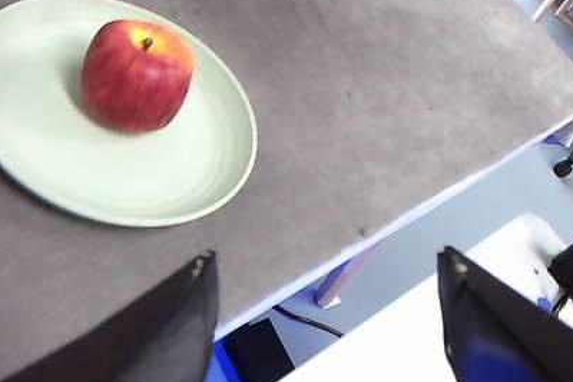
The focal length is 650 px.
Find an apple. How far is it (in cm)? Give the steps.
Position in the image: (138, 66)
Edge pixels: (122, 130), (149, 23)
Size in the image = √((149 − 122)² + (130 − 23)²) = 110 px
Physical size ≈ 7.4 cm
Depth = focal length × physical size / size in the image = 650 × 7.4 / 110 = 43.7 cm
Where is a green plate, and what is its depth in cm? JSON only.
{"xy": [169, 175], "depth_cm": 45.1}
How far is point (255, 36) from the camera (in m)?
0.615
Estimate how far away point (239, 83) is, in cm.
55.9
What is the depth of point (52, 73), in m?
0.451
